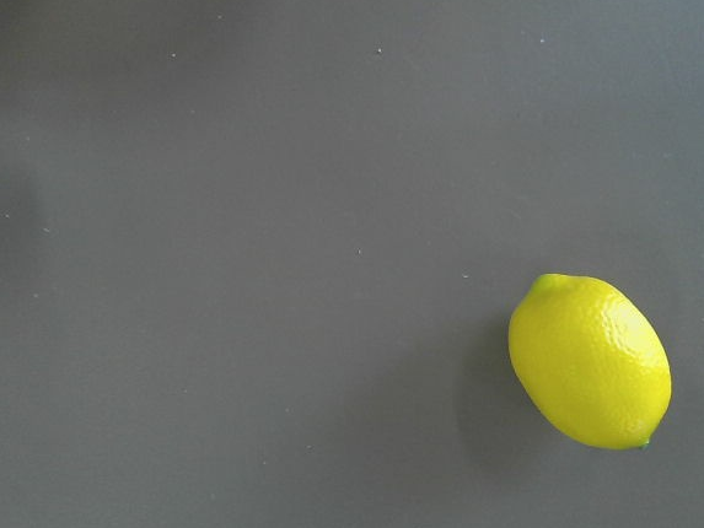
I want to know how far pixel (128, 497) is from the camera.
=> 30.9 centimetres.
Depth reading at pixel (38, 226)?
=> It's about 31.4 centimetres away.
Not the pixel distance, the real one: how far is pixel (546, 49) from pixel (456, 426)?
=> Estimated: 21.1 centimetres.
